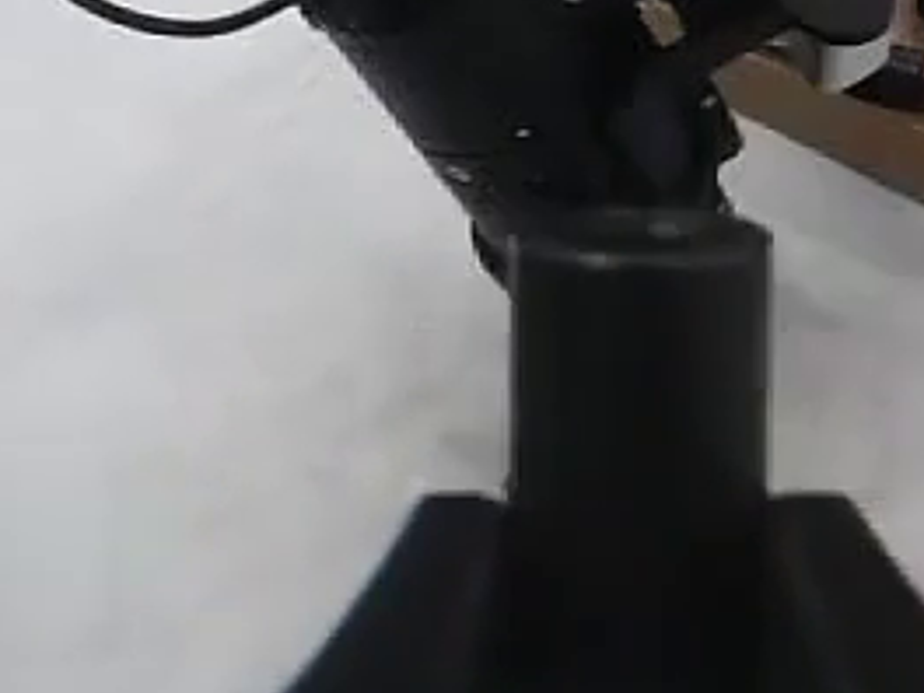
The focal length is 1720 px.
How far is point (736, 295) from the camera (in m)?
0.115
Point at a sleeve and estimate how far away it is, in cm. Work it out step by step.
Position in the image: (635, 435)
Opposite edges: (507, 478), (763, 488)
Size in pixels = √((763 − 507)² + (488 − 478)²) = 256 px
Physical size ≈ 1.7 cm
Depth = focal length × physical size ÷ size in pixels = 1720 × 1.7 ÷ 256 = 11.4 cm
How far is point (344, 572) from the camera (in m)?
0.479
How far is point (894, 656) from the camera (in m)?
0.093
